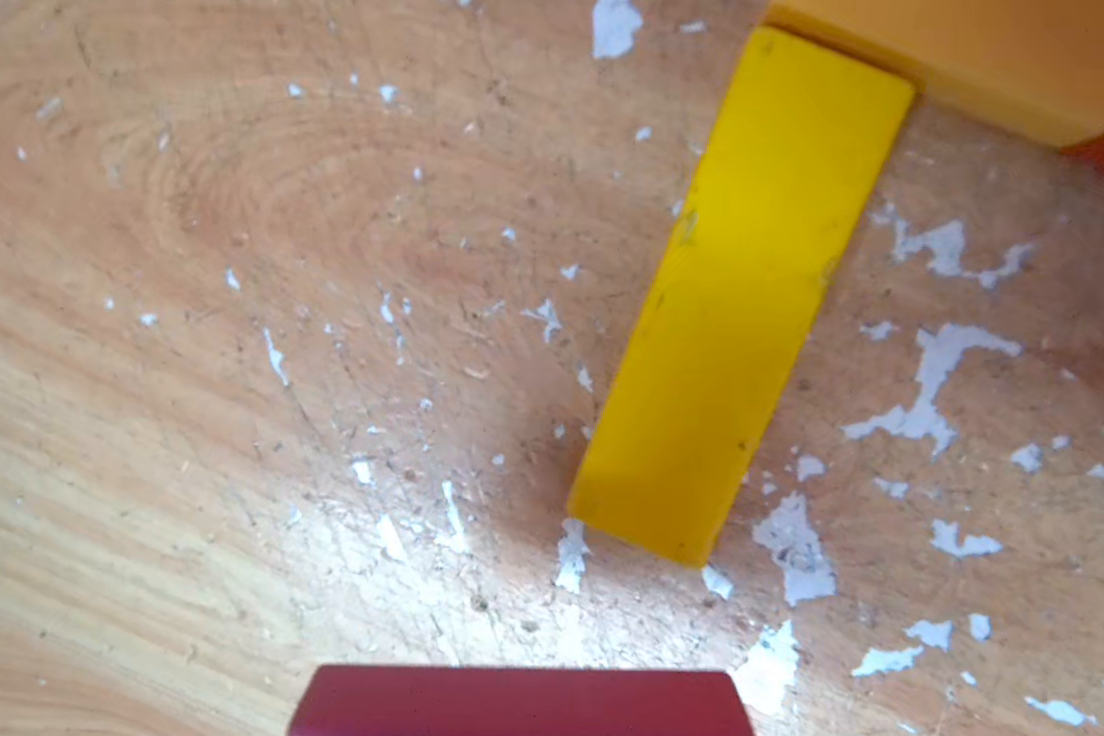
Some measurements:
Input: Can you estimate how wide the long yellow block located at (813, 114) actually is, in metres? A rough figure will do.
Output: 0.03
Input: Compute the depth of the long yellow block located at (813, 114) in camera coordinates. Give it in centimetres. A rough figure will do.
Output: 12
